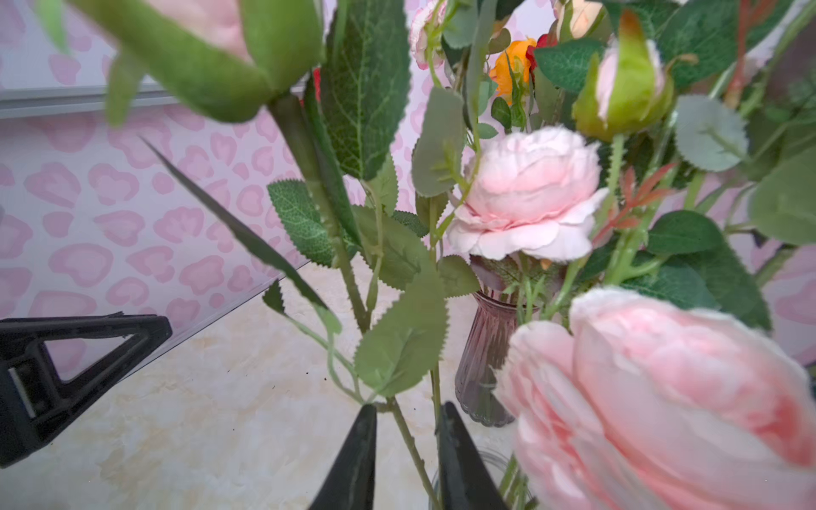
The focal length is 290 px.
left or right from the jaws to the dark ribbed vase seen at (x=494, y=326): Right.
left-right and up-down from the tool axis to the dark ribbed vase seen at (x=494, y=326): Right 10.6 cm, down 12.8 cm.
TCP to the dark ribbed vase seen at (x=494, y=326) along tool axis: 19.7 cm.
